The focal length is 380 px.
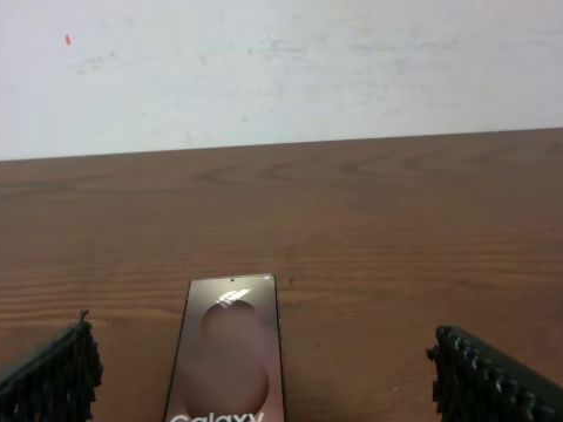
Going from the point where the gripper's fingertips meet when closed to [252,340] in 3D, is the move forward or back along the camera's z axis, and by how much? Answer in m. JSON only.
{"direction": "forward", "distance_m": 0.194}

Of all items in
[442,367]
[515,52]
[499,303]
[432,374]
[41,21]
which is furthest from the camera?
[515,52]

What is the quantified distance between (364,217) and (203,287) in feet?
0.650

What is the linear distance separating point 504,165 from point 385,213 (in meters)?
0.234

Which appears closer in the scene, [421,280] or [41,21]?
[421,280]

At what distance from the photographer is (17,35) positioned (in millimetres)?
492

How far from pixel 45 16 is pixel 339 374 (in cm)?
55.1

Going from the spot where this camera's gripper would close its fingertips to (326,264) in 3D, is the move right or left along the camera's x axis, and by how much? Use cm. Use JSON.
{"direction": "right", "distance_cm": 4.5}

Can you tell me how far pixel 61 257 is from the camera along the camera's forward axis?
0.375 metres

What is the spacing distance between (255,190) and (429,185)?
225 millimetres

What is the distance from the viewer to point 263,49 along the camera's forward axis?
1.778 feet

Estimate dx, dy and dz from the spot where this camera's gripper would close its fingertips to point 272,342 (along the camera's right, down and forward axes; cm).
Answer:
(-0.4, 6.6, 19.3)

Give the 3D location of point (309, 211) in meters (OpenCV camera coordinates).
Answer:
(0.032, 0.001, 0.443)

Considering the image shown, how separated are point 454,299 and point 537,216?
193 millimetres

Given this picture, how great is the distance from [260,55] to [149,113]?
18.5cm

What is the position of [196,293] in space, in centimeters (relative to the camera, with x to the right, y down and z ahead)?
(-7.4, 7.2, 33.1)

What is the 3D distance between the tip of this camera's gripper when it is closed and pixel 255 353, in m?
0.197

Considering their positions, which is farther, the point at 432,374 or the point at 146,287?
the point at 146,287

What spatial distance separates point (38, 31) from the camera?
1.615 feet

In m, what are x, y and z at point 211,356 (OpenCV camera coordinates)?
(-0.051, 0.107, 0.277)

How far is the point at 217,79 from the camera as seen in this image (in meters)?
0.554

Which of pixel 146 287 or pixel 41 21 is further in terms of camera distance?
pixel 41 21

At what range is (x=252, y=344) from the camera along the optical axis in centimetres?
28.6

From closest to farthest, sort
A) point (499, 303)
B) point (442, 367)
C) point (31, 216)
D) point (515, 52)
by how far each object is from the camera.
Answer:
point (442, 367) → point (499, 303) → point (31, 216) → point (515, 52)

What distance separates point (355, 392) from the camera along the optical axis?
254mm

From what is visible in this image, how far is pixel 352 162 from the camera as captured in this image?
0.557 metres

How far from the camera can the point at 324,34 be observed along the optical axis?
0.543m
